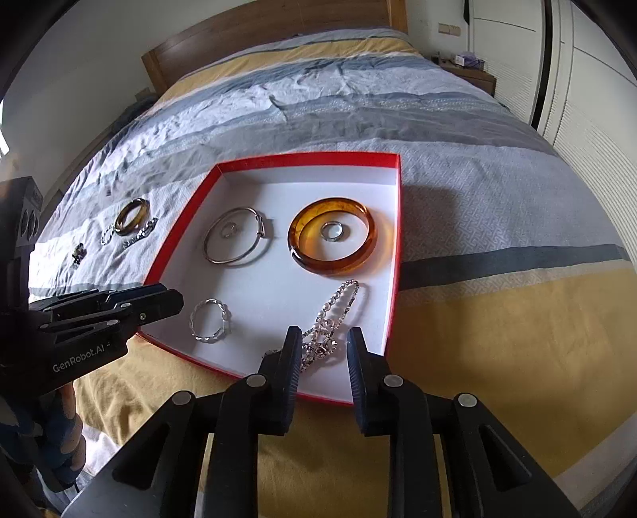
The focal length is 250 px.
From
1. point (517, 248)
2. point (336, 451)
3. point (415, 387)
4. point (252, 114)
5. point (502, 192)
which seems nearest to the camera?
point (415, 387)

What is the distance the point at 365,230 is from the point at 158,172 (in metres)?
0.430

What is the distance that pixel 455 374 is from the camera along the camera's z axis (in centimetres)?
13.2

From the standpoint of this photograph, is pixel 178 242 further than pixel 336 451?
Yes

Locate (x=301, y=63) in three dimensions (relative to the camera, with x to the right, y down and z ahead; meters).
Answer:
(-0.096, -0.883, 0.762)

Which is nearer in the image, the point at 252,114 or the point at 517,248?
the point at 517,248

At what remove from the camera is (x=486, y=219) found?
0.612 feet

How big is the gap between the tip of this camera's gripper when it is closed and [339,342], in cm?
3.7

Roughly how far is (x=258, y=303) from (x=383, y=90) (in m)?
0.526

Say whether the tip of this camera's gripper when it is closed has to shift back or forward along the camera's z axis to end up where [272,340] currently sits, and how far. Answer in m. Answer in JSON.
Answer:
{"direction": "forward", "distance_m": 0.043}

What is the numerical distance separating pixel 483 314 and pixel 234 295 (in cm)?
19.6

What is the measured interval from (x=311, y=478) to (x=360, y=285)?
14.3 centimetres

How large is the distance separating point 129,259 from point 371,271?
0.306 m

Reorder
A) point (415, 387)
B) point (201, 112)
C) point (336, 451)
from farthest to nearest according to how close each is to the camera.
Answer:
point (201, 112)
point (336, 451)
point (415, 387)

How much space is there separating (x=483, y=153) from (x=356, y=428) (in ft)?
1.101

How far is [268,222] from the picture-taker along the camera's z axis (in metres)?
0.233

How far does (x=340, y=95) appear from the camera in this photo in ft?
1.390

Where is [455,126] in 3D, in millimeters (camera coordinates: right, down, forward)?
(204, -225, 292)

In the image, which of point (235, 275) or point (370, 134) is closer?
point (235, 275)

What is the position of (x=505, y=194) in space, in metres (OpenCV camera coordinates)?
(0.194, -0.083, 0.200)

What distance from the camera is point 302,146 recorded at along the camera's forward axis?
295 mm

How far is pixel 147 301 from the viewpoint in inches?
5.18

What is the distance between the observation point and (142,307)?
4.97 inches

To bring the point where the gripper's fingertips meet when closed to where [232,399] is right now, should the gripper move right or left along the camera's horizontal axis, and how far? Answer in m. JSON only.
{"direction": "left", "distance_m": 0.028}

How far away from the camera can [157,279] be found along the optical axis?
0.624 feet

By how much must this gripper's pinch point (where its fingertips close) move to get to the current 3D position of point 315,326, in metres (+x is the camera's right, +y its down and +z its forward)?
(-0.007, 0.002, 0.042)

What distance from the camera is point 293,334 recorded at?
0.342 feet
